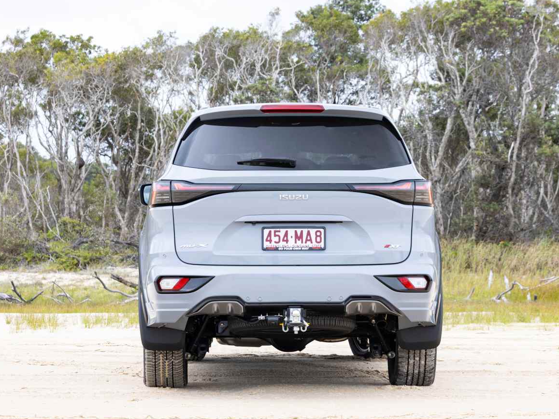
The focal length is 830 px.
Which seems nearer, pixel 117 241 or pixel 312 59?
pixel 117 241

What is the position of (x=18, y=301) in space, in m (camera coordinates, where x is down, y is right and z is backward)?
(1.55, -4.38, -14.06)

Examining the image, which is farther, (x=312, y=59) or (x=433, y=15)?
(x=312, y=59)

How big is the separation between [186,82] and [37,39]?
30.0ft

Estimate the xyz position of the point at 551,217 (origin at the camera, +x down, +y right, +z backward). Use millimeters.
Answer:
(301, 9717, -29382)

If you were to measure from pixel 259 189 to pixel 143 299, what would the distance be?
0.97 meters

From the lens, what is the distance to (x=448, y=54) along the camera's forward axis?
104ft

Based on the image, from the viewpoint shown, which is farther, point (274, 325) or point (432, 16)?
point (432, 16)

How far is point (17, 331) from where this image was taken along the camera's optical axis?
9415mm

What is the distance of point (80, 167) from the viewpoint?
4041 centimetres

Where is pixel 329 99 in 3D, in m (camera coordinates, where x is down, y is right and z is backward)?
(-4.91, 2.22, -37.00)

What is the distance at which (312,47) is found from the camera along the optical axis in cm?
3779

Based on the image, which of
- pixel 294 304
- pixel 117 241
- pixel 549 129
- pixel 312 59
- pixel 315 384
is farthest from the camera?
pixel 312 59

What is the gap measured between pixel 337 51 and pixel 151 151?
9796mm

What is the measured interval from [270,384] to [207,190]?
169cm

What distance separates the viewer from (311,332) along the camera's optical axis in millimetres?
4998

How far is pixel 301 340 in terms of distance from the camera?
589cm

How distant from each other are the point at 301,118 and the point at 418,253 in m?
1.11

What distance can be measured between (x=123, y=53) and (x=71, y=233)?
47.6 feet

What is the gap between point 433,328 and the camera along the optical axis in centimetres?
490

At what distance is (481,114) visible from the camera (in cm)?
3152

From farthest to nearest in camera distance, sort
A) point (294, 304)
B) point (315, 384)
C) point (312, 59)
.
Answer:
point (312, 59) → point (315, 384) → point (294, 304)

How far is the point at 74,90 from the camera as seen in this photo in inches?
1531
